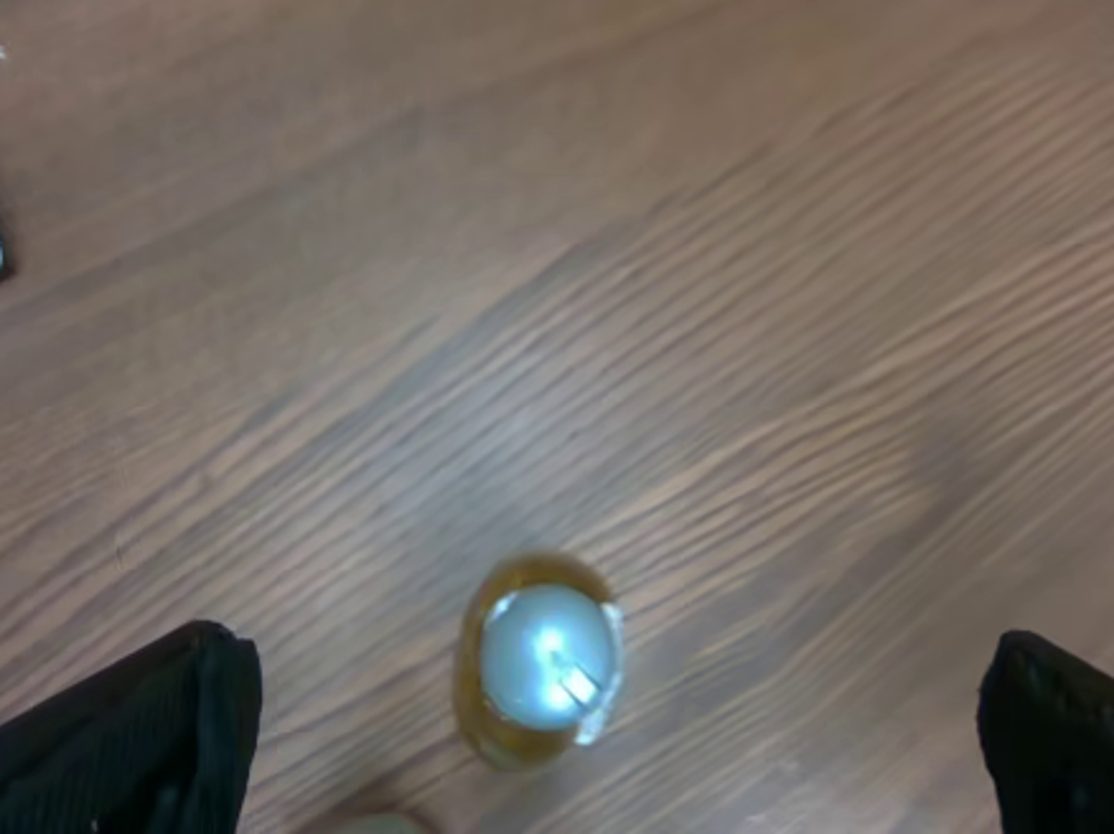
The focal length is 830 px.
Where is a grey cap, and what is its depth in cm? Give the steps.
Position in the image: (548, 657)
Opposite edges: (550, 586), (550, 728)
Apparent span = 728 - 586 = 142 px
True span ≈ 3.0 cm
Distance = focal length × true span / apparent span = 830 × 3.0 / 142 = 17.5 cm
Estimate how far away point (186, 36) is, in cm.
40.2
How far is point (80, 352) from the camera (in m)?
0.351
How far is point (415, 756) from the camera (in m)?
0.321
